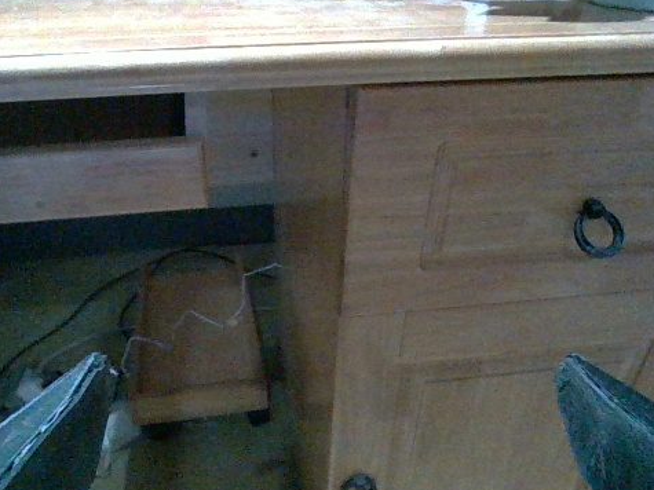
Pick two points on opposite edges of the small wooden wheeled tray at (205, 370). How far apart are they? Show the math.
Real size ≈ 22.8 cm
Opposite edges: (133, 344), (255, 327)
Size in the image = √((255 - 133)² + (344 - 327)²) = 123 px
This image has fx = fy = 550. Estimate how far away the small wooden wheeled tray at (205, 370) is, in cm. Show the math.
Depth = focal length · real size / size in the image = 550 · 22.8 / 123 = 102.0 cm
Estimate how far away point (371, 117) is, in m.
0.364
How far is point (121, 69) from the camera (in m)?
0.319
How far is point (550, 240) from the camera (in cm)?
44.2
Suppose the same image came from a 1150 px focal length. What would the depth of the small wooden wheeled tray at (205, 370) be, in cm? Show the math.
Depth = focal length · real size / size in the image = 1150 · 22.8 / 123 = 213.2 cm
